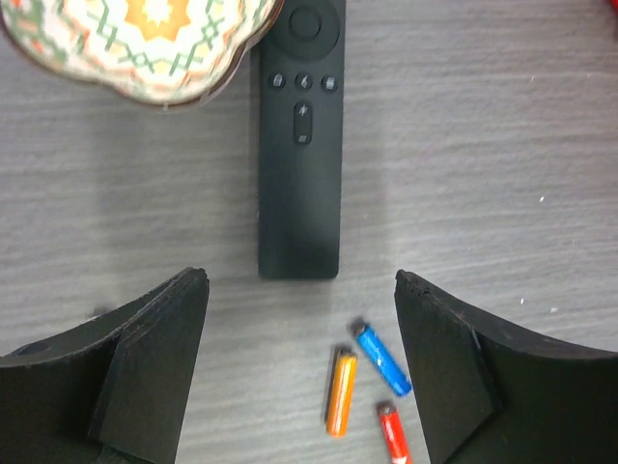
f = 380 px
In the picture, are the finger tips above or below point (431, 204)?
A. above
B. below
B

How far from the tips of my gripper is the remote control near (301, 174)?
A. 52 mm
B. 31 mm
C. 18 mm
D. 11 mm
A

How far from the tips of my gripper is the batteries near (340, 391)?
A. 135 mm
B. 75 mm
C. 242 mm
B

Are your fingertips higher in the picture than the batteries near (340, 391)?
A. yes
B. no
A

